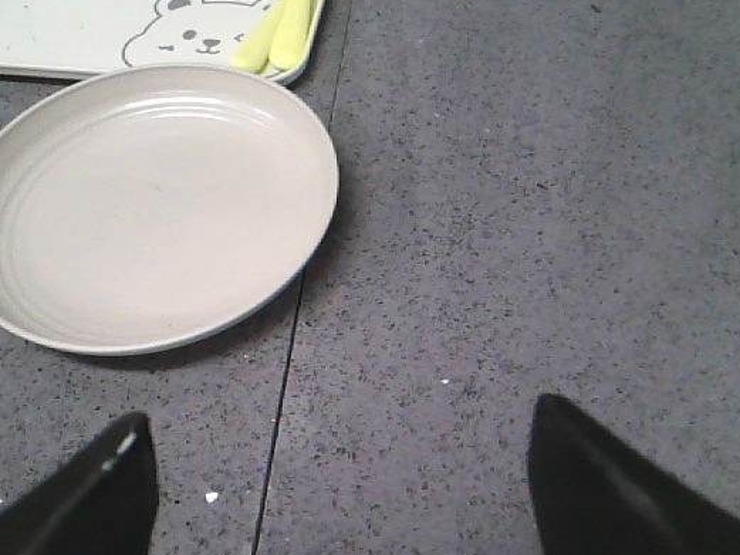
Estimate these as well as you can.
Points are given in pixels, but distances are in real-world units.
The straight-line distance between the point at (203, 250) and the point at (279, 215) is 4 centimeters.
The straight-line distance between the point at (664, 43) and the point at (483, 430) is 30 centimeters.
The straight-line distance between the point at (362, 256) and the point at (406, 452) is 11 centimeters.
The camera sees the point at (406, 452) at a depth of 30 centimeters.
